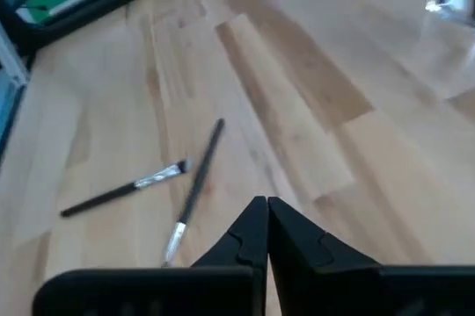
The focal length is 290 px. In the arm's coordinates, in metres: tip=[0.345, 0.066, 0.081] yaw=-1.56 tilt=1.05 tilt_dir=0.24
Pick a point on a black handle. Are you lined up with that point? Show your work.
Black handle: pixel (124, 190)
Going straight down, the gripper lands at: (313, 269)
Offset right in the picture ≈ -0.156 m
Offset up in the picture ≈ 0.082 m
Picture right, in the arm's axes = (cos(yaw), sin(yaw)) = (cos(-1.56), sin(-1.56)) = (0.011, -1.000)
Picture up, in the arm's axes = (-sin(yaw), cos(yaw)) = (1.000, 0.011)
Move = offset right × picture right + offset up × picture up = -0.156 × (0.011, -1.000) + 0.082 × (1.000, 0.011) = (0.080, 0.157) m
New position = tip + move = (0.345, 0.066) + (0.080, 0.157) = (0.425, 0.223) m
Length of the move = √(0.080² + 0.157²) = 0.176 m
Lined up (within 0.02 m)? 0.176 ≥ 0.02, so no
